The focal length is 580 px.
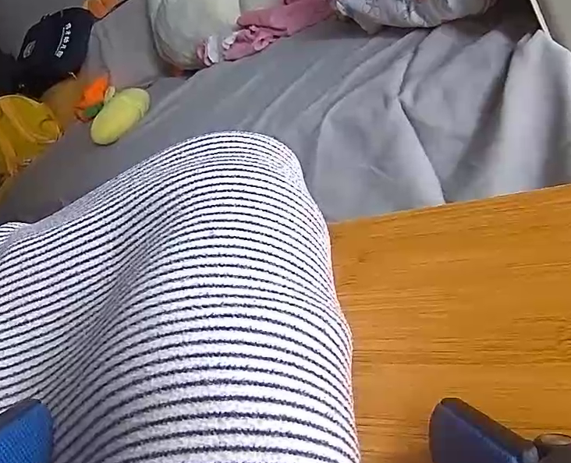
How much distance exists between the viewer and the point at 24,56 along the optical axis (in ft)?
6.166

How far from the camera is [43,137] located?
176.0cm

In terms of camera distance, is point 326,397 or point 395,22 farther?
point 395,22

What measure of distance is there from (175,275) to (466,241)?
118 mm

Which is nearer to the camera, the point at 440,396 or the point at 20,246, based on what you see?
the point at 440,396

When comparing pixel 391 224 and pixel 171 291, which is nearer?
pixel 171 291

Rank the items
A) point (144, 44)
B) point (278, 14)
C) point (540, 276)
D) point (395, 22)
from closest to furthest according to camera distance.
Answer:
point (540, 276) < point (395, 22) < point (278, 14) < point (144, 44)

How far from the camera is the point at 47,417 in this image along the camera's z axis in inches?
5.08

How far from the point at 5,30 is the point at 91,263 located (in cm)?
267.6

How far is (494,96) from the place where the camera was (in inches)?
22.70

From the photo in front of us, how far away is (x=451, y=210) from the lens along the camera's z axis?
0.784ft

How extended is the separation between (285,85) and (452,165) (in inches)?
12.54

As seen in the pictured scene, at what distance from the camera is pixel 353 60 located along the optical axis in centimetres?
76.6

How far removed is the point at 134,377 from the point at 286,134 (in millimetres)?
670

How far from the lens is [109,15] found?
175.2 centimetres

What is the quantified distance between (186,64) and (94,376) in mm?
1424

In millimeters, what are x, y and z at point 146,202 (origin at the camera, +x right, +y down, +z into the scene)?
(-48, -10, 196)

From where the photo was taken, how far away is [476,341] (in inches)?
6.89

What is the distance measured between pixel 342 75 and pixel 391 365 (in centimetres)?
62.7

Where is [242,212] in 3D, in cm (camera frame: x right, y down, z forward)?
(-1.3, -0.6, 17.4)

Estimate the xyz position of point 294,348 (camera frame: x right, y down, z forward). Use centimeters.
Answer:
(0.2, 2.7, 13.4)

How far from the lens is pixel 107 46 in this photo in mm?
1788

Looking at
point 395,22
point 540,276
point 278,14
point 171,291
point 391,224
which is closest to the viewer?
point 171,291
